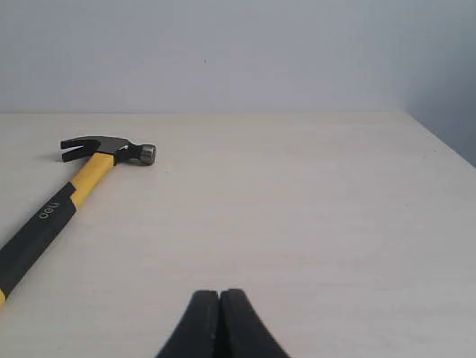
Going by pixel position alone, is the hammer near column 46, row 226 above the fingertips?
Yes
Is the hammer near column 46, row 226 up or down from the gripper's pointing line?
Down
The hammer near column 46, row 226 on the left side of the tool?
Yes
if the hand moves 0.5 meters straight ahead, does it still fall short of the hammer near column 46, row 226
No
